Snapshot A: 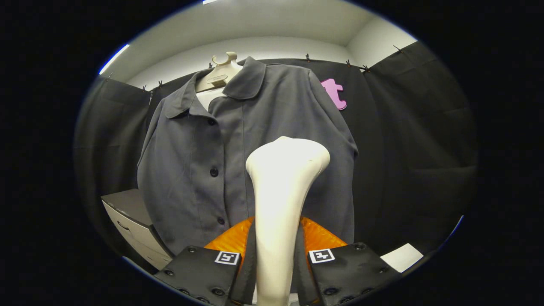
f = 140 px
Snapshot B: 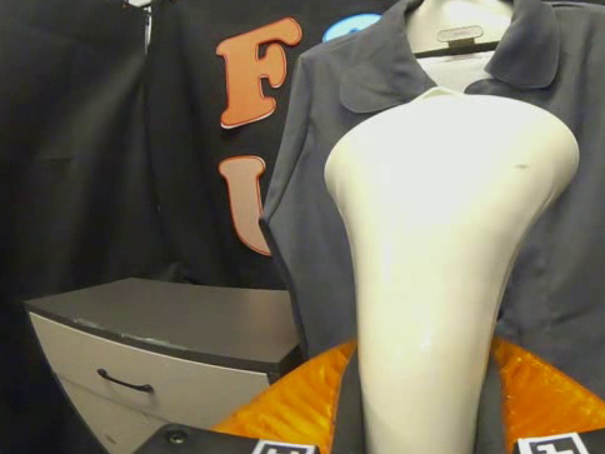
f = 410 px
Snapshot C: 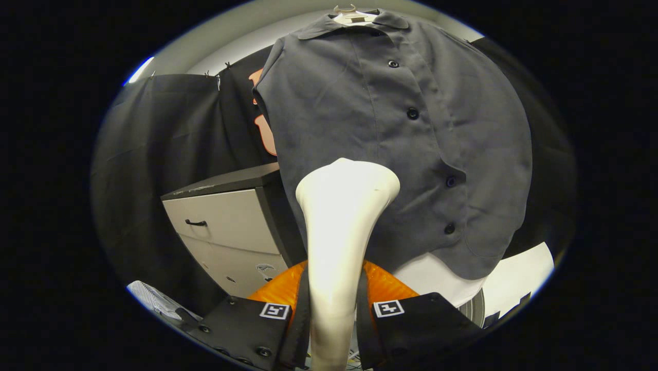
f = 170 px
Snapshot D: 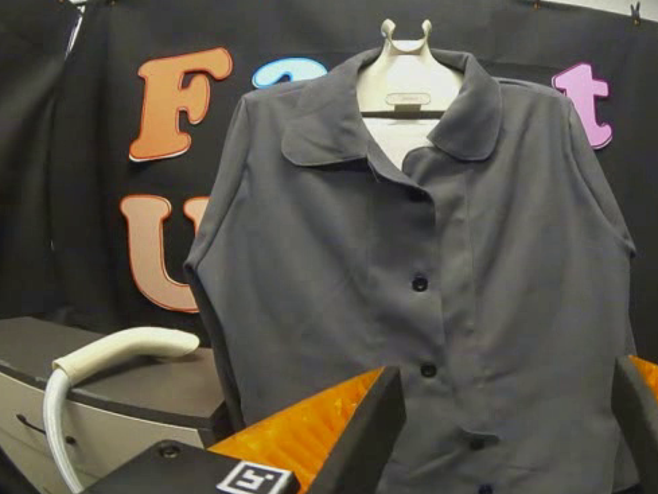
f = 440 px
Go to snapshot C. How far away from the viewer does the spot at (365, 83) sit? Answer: 0.180 m
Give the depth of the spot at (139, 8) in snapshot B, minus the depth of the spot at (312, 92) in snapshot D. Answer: 0.813 m
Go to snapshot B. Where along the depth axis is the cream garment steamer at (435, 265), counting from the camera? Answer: 0.110 m
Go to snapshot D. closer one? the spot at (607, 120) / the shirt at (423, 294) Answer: The shirt at (423, 294)
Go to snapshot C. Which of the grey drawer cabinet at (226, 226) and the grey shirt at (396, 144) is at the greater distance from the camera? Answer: The grey drawer cabinet
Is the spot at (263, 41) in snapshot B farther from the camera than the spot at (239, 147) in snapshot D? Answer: Yes
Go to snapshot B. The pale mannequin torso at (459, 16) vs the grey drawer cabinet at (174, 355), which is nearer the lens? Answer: The pale mannequin torso
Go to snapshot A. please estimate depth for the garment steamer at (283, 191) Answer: 0.112 m
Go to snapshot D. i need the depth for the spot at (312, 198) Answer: 0.435 m
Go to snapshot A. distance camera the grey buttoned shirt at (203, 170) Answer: 0.214 m
